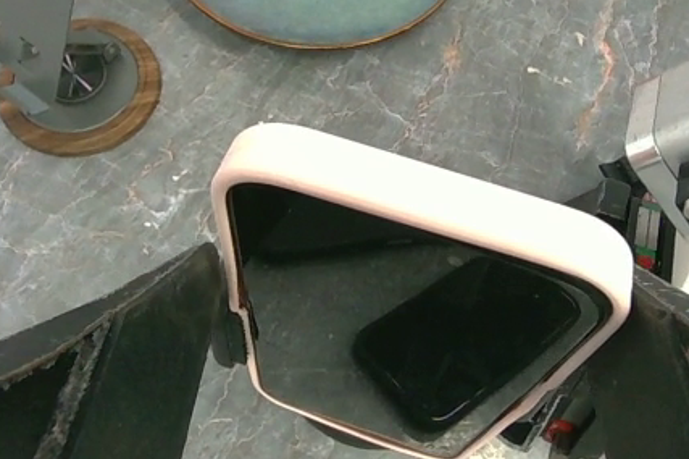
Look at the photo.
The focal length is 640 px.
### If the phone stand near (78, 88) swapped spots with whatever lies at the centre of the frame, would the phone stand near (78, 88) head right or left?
right

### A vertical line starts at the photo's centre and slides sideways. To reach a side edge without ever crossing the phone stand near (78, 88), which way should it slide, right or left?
right

